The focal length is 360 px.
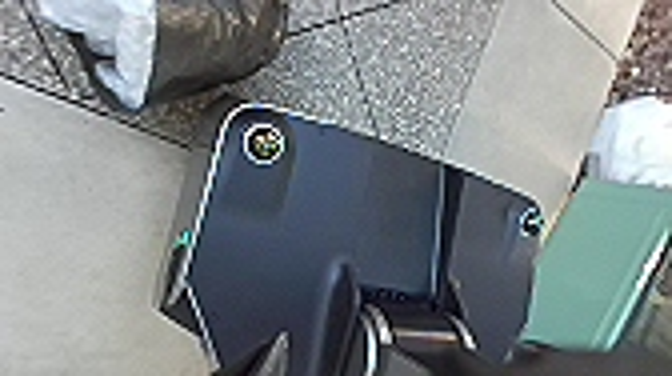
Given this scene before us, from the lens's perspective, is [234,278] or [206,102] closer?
[234,278]

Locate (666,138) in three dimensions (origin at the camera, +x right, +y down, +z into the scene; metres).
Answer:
(1.120, -0.171, 1.229)

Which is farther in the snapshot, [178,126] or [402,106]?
[402,106]

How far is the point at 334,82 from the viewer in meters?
0.832

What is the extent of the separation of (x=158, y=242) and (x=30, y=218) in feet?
0.697

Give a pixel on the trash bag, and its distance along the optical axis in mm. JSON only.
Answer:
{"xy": [214, 46], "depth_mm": 483}

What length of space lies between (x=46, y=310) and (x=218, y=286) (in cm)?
44.4

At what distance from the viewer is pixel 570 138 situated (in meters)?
1.219

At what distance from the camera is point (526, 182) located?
1143mm

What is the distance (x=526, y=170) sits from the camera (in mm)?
1139

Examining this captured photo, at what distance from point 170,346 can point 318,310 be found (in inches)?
16.96

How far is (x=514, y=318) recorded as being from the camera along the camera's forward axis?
27.99 inches

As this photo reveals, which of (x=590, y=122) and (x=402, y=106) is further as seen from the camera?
(x=590, y=122)

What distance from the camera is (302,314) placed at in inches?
20.16

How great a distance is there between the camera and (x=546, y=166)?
117.7 centimetres

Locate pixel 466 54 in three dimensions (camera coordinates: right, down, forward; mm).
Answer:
(357, -369, 995)

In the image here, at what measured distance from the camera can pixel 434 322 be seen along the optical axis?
0.539m

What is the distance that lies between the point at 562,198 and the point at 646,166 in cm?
30.4
